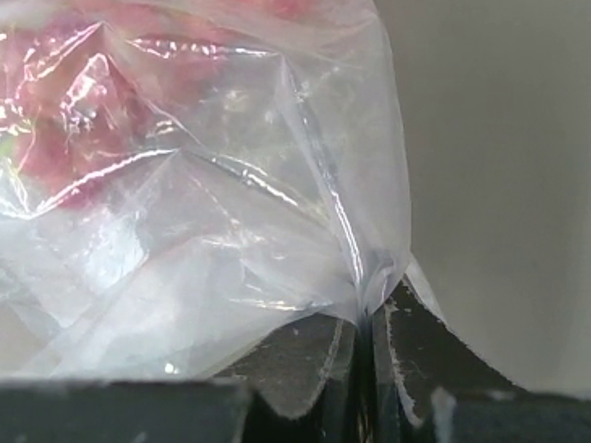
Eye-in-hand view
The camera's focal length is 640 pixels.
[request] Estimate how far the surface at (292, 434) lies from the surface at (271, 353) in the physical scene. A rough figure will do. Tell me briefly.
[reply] 4 centimetres
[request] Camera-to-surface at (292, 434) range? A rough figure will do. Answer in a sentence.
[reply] Its depth is about 5 centimetres.
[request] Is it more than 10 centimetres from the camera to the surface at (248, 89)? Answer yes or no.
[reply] yes
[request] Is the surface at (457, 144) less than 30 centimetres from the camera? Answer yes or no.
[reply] yes
